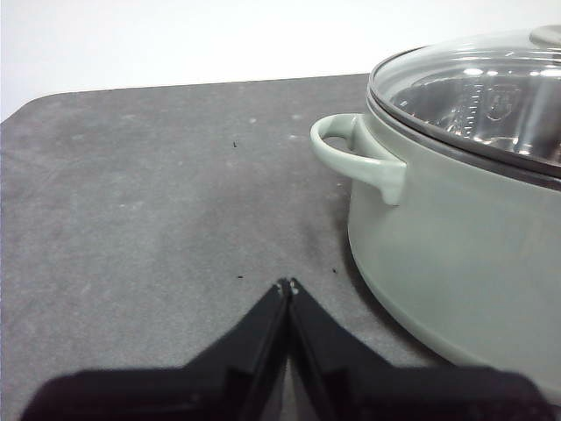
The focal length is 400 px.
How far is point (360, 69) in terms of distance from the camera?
775 millimetres

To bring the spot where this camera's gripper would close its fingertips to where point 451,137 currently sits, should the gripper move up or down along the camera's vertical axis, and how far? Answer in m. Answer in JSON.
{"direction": "up", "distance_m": 0.059}

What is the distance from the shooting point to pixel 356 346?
8.6 cm

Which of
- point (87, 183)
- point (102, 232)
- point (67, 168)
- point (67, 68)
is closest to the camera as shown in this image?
point (102, 232)

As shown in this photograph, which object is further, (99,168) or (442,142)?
(99,168)

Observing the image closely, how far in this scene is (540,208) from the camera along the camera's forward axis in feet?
0.50

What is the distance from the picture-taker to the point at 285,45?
724 millimetres

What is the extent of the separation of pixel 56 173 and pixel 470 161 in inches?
17.53

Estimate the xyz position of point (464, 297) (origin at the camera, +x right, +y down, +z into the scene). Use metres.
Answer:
(0.086, 0.042, 0.194)

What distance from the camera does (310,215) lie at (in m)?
0.37

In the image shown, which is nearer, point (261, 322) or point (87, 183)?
point (261, 322)

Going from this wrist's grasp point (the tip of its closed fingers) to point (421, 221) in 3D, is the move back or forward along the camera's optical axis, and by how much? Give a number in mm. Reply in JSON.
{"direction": "forward", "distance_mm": 65}

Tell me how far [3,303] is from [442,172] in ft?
1.01

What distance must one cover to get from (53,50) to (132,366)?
63.0 centimetres

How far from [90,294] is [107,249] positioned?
0.172ft

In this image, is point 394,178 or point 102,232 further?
point 102,232

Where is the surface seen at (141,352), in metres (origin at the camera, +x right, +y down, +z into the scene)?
(-0.092, 0.089, 0.253)

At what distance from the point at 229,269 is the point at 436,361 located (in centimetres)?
16.0

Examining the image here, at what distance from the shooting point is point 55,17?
25.16 inches

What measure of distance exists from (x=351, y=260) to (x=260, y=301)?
216mm

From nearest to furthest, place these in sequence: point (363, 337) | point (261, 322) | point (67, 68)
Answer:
point (261, 322), point (363, 337), point (67, 68)

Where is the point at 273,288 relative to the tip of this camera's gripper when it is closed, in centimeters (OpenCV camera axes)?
(-0.4, -0.3, -1.1)

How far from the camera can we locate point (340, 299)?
0.28 m

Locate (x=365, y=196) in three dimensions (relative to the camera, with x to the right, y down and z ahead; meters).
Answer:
(0.047, -0.009, 0.242)

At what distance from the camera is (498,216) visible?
16.6 centimetres

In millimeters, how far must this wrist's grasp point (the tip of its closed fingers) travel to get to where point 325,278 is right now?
174

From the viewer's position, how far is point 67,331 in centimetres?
26.8
